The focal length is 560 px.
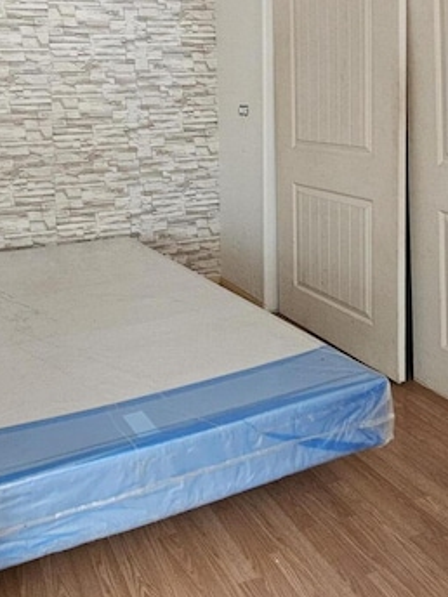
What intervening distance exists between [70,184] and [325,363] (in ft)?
6.52

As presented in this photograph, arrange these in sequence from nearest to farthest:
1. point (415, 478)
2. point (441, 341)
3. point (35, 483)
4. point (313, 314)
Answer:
point (35, 483) → point (415, 478) → point (441, 341) → point (313, 314)

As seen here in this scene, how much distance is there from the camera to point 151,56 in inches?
128

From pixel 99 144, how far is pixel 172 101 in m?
0.56

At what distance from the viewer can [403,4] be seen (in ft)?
7.37

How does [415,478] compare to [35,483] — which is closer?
[35,483]

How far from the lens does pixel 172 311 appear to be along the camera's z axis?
232 cm

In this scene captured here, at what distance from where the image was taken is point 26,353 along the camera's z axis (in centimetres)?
197

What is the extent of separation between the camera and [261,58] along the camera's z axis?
9.93ft

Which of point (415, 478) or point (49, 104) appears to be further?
point (49, 104)

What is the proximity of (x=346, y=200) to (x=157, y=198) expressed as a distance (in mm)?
1296

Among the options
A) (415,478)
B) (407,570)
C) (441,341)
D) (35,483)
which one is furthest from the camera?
(441,341)

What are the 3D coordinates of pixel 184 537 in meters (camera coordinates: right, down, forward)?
(-0.14, 0.66, 1.88)

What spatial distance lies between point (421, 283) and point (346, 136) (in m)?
0.72

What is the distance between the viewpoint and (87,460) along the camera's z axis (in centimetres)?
149

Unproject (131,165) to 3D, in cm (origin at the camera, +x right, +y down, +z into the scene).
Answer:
(-59, -85, 341)

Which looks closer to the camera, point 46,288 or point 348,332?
point 46,288

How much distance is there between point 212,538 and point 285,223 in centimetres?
181

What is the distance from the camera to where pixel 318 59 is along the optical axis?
107 inches

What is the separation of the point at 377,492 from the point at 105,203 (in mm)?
2121

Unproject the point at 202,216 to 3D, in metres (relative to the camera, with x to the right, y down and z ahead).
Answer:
(-0.17, -0.59, 3.78)

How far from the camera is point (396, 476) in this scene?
7.23 ft

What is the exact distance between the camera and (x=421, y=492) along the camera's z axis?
213 centimetres
